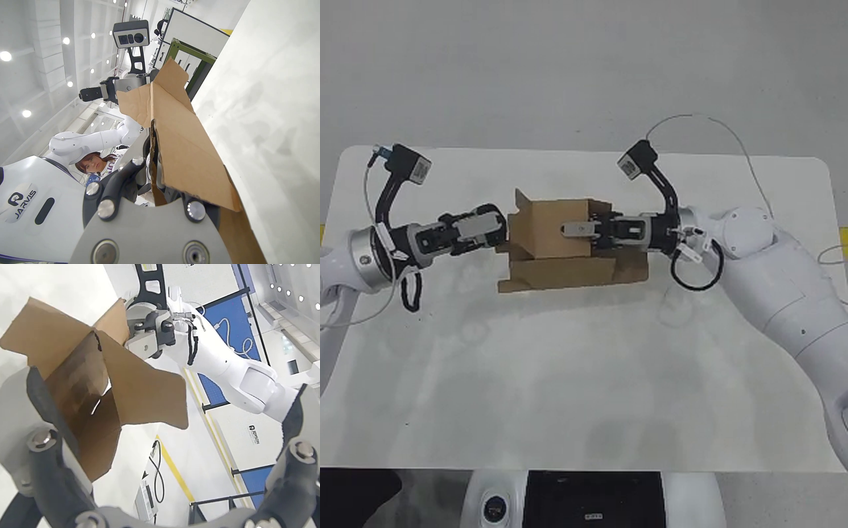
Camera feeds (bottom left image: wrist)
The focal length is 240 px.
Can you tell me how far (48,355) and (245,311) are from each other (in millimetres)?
2892

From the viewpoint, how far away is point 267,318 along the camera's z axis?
6.194 meters

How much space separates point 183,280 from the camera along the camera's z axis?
8.921ft

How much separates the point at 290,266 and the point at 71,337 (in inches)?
298.39

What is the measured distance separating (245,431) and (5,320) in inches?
137.43

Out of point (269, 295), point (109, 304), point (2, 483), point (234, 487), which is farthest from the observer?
point (269, 295)

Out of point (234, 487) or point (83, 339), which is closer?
point (83, 339)

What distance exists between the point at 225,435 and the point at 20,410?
366.1 cm

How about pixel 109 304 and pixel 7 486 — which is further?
pixel 109 304

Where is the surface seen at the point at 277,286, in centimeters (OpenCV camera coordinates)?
(333.3, -311.3, 618.4)

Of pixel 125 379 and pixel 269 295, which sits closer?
pixel 125 379

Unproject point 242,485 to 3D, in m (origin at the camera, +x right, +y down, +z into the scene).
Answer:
(1.313, 1.416, 3.776)

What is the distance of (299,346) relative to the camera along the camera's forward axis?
5.821 meters

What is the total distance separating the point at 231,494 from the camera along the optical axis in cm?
347.6

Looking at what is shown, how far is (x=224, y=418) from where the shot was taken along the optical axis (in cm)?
344.3

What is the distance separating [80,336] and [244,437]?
3.632 metres

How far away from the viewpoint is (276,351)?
19.362 feet

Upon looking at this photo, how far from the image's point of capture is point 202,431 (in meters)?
3.136

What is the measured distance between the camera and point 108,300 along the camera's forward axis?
62.8 cm

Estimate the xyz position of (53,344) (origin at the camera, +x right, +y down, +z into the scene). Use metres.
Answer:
(-0.062, -0.030, 0.140)

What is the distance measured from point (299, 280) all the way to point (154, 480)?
6622 mm

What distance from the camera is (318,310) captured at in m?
5.501

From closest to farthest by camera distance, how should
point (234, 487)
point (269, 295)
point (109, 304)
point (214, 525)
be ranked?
1. point (214, 525)
2. point (109, 304)
3. point (234, 487)
4. point (269, 295)
